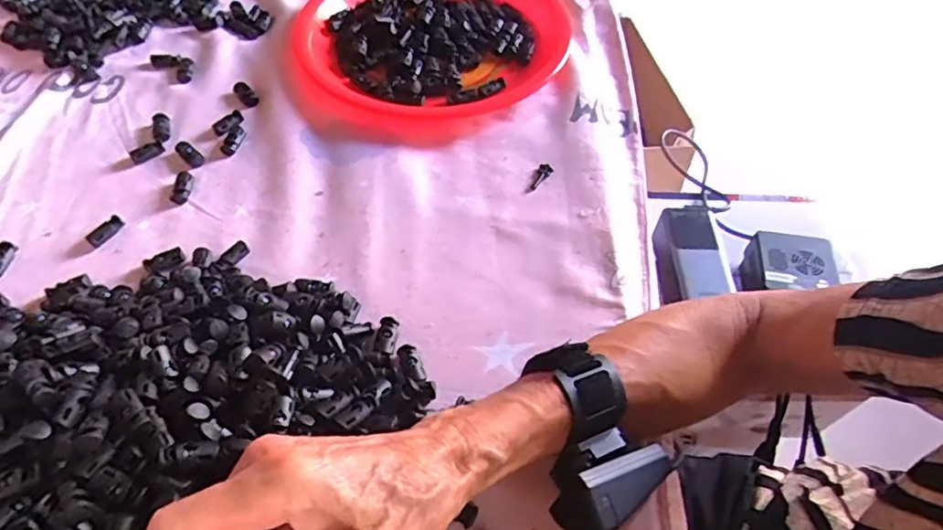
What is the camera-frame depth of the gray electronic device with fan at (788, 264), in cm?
61.1
